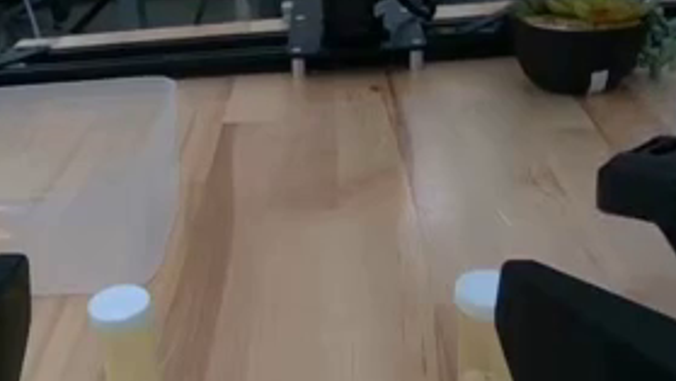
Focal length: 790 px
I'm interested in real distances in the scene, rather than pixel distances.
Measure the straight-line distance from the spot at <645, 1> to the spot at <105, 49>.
50.9 cm.
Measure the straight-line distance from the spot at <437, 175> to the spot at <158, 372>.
25.8 cm.
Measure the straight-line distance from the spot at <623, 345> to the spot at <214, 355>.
31.6 cm.
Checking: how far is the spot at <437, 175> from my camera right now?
54.1 cm.
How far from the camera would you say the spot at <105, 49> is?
80.9 cm.
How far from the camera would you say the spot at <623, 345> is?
8.7 cm.
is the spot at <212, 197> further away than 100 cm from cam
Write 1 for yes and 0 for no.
0
